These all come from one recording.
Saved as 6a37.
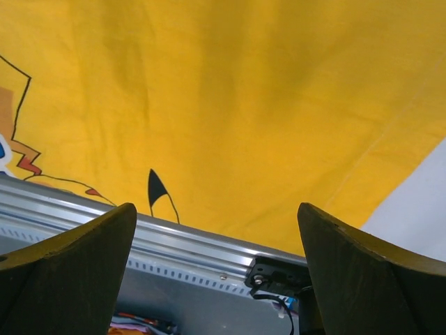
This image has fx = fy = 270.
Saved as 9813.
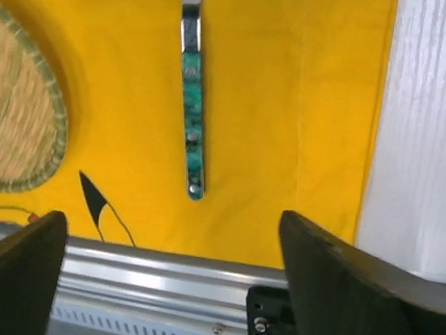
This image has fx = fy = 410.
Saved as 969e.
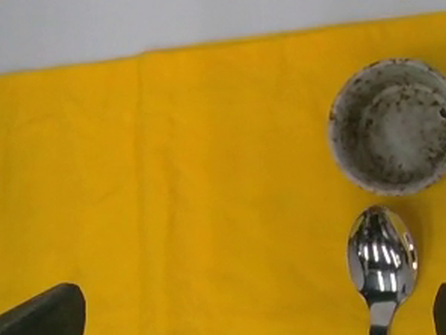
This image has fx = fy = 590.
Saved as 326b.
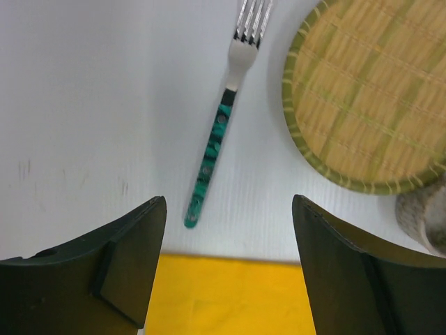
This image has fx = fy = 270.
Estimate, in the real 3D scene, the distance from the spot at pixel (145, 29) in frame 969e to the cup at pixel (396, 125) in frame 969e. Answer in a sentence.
A straight line from the spot at pixel (145, 29) in frame 969e to the cup at pixel (396, 125) in frame 969e would be 20cm long.

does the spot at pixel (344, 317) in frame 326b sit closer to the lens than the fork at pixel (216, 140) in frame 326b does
yes

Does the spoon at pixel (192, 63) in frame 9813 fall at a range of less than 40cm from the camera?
yes

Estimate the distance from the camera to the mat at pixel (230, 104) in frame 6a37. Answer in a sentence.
The photo places the mat at pixel (230, 104) in frame 6a37 at a depth of 21cm.

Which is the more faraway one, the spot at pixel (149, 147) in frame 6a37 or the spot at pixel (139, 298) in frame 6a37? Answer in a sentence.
Between the spot at pixel (149, 147) in frame 6a37 and the spot at pixel (139, 298) in frame 6a37, the one lying at greater depth is the spot at pixel (139, 298) in frame 6a37.

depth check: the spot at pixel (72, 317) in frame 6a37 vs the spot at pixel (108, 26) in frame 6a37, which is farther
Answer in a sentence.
Of the spot at pixel (72, 317) in frame 6a37 and the spot at pixel (108, 26) in frame 6a37, the camera is farther from the spot at pixel (108, 26) in frame 6a37.

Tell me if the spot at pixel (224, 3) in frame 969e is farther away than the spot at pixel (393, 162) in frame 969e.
yes

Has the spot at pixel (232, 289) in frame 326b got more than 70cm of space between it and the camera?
no

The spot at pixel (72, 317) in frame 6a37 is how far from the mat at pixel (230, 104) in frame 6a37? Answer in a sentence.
Taking depth into account, the mat at pixel (230, 104) in frame 6a37 and the spot at pixel (72, 317) in frame 6a37 are 17cm apart.

